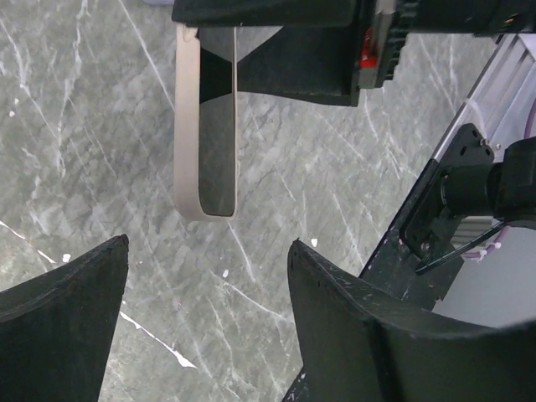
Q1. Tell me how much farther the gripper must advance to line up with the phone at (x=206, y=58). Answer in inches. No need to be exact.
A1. approx. 3 inches

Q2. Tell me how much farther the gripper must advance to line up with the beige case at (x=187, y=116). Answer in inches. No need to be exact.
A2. approx. 2 inches

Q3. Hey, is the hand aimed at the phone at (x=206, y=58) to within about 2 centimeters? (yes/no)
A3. no

